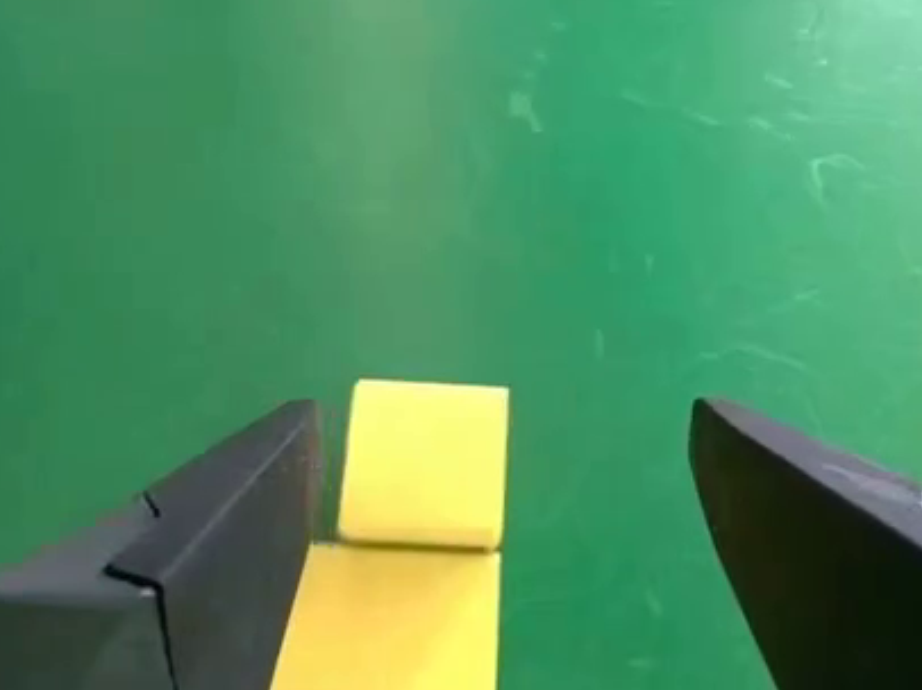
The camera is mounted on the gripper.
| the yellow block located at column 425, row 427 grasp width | 29 mm |
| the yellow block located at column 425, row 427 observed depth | 136 mm |
